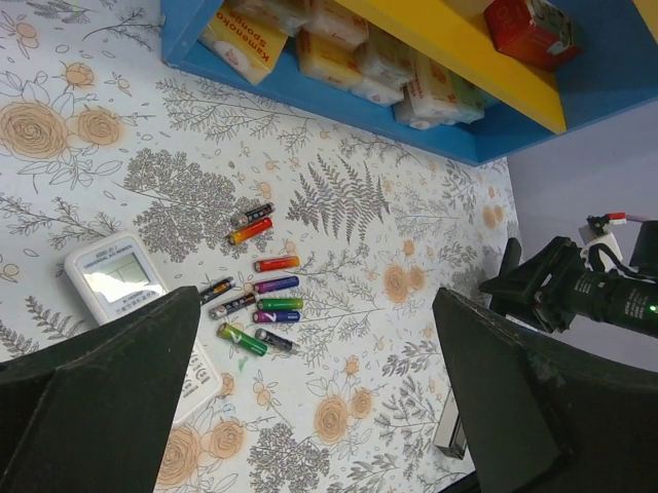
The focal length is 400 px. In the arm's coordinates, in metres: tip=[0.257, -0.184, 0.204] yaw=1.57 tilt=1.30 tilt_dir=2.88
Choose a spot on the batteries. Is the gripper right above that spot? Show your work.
Batteries: pixel (279, 304)
Spot straight below the gripper: (142, 337)
Gap right in the image ≈ 0.105 m
Gap up in the image ≈ 0.035 m
Image right, in the arm's axes = (cos(yaw), sin(yaw)) = (cos(1.57), sin(1.57)) = (0.001, 1.000)
Image up, in the arm's axes = (-sin(yaw), cos(yaw)) = (-1.000, 0.001)
Move = gap right * image right + gap up * image up = 0.105 * (0.001, 1.000) + 0.035 * (-1.000, 0.001) = (-0.035, 0.105) m
Target = tip + move = (0.257, -0.184) + (-0.035, 0.105) = (0.222, -0.079) m
Length of the move = sqrt((-0.035)^2 + 0.105^2) = 0.111 m
Lined up (within 0.02 m)? 0.111 >= 0.02, so no
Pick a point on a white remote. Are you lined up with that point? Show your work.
White remote: pixel (114, 278)
Spot straight below the gripper: (142, 337)
Gap right in the image ≈ -0.030 m
Gap up in the image ≈ 0.032 m
Image right, in the arm's axes = (cos(yaw), sin(yaw)) = (cos(1.57), sin(1.57)) = (0.001, 1.000)
Image up, in the arm's axes = (-sin(yaw), cos(yaw)) = (-1.000, 0.001)
Move = gap right * image right + gap up * image up = -0.030 * (0.001, 1.000) + 0.032 * (-1.000, 0.001) = (-0.032, -0.030) m
Target = tip + move = (0.257, -0.184) + (-0.032, -0.030) = (0.225, -0.214) m
Length of the move = sqrt((-0.032)^2 + (-0.030)^2) = 0.044 m
Lined up (within 0.02 m)? 0.044 >= 0.02, so no
